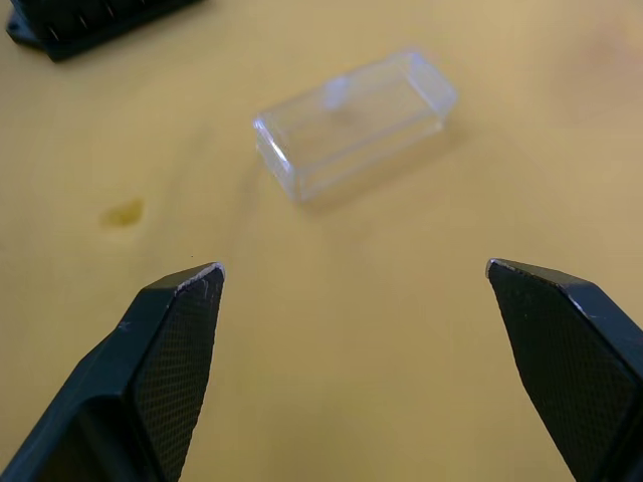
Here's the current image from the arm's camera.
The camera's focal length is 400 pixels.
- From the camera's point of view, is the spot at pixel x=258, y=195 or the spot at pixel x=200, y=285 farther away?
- The spot at pixel x=258, y=195
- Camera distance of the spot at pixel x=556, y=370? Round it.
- Around 7 cm
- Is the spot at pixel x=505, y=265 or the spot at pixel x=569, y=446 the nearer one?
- The spot at pixel x=569, y=446
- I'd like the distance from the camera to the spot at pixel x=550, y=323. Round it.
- Around 8 cm
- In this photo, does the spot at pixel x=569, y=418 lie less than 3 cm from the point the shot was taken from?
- No
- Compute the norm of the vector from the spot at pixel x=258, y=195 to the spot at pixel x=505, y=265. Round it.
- Around 11 cm
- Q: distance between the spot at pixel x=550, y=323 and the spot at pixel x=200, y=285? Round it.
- Around 7 cm
